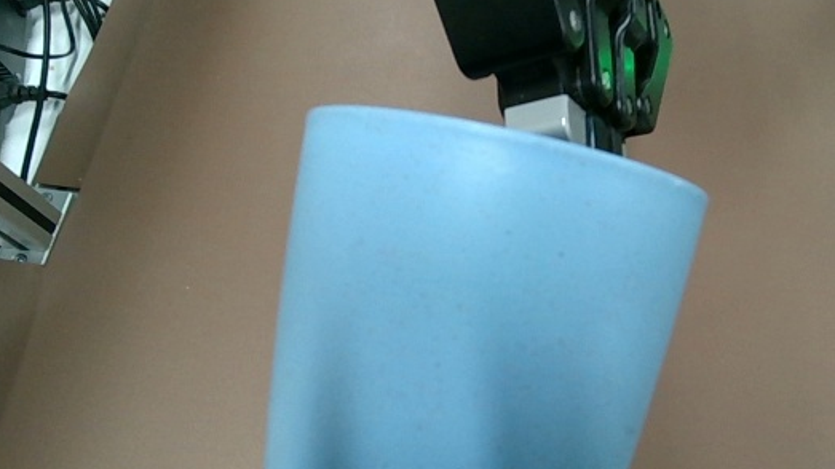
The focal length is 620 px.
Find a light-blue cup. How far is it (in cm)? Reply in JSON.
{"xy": [482, 289], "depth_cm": 7.9}
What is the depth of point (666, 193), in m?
0.09
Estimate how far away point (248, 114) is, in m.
0.62
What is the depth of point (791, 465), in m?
0.52
